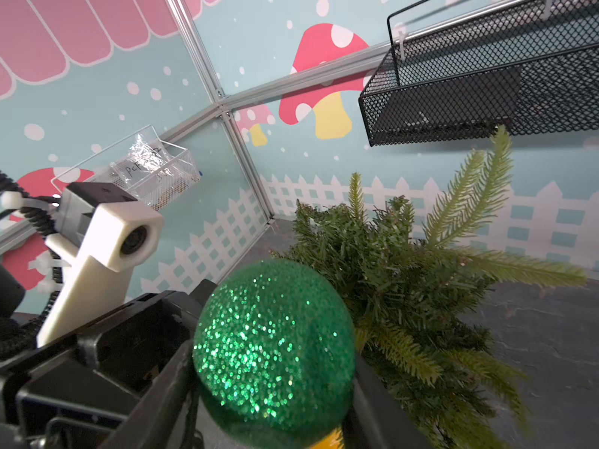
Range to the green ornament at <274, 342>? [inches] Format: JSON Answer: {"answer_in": 2.8}
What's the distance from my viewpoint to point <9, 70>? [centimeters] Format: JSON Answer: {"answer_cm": 42.1}
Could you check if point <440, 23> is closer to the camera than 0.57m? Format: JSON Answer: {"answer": true}
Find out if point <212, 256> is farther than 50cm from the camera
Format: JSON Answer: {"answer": true}
